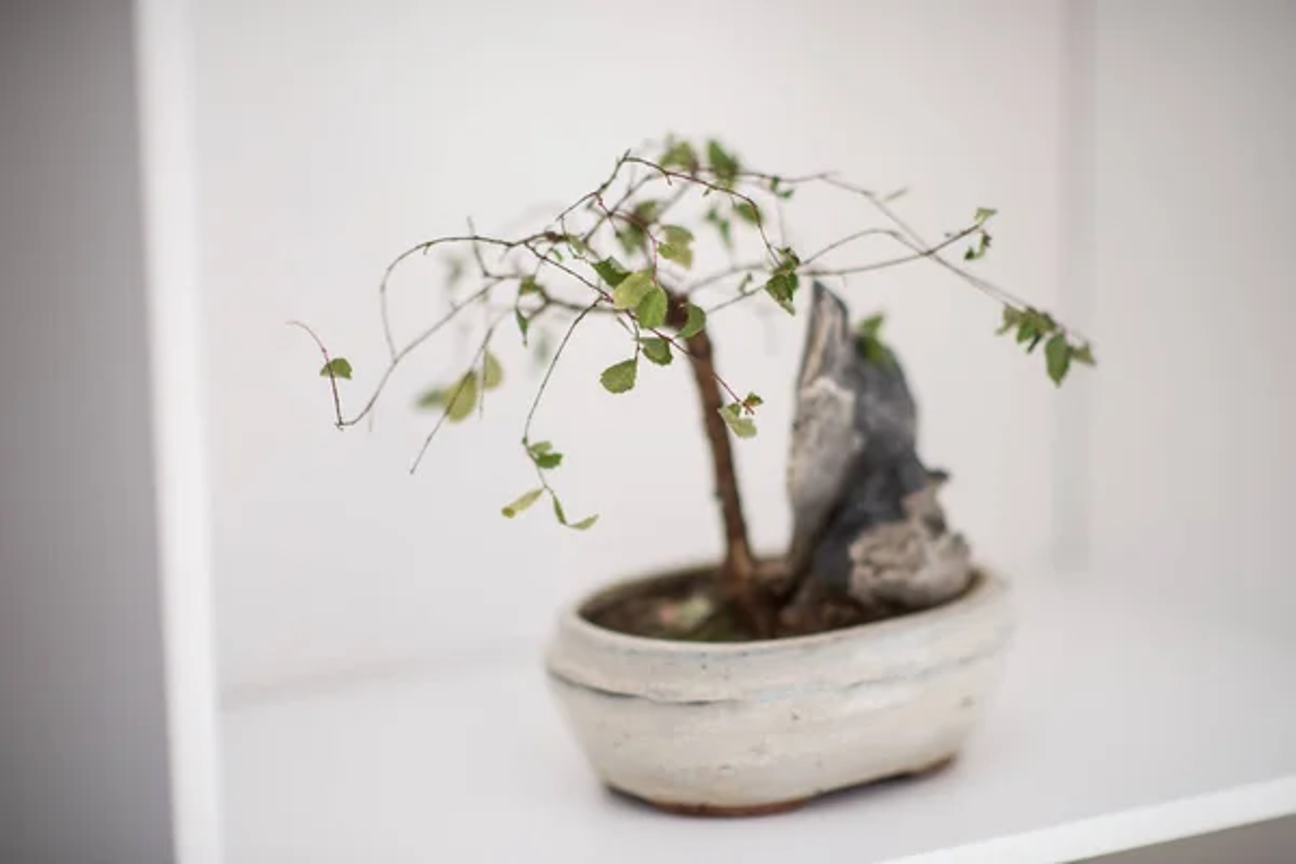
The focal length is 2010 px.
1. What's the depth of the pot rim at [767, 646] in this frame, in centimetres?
around 68.6 centimetres
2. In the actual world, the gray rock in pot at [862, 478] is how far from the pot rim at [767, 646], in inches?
around 3.7 inches
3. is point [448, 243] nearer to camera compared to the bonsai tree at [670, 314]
no
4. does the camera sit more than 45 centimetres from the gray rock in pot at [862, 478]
yes
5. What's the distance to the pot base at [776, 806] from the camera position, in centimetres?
around 70.9 centimetres
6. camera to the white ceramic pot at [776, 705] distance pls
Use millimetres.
around 684 millimetres
